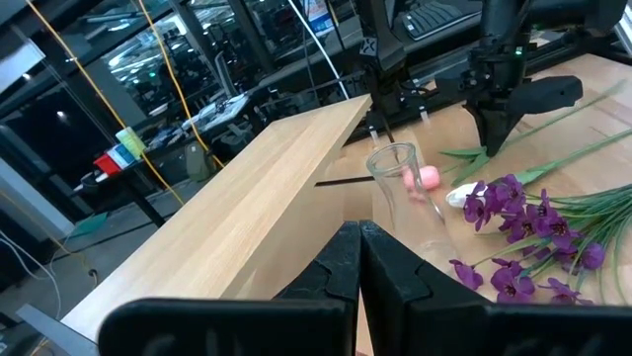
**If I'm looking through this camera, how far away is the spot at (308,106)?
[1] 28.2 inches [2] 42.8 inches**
2

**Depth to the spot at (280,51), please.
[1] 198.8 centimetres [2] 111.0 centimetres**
2

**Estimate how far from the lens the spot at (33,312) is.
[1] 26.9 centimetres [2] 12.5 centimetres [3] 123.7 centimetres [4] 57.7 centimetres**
1

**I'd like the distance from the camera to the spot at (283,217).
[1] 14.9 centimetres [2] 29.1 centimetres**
2

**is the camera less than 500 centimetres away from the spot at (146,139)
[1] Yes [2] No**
1

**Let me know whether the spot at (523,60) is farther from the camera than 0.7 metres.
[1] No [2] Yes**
1

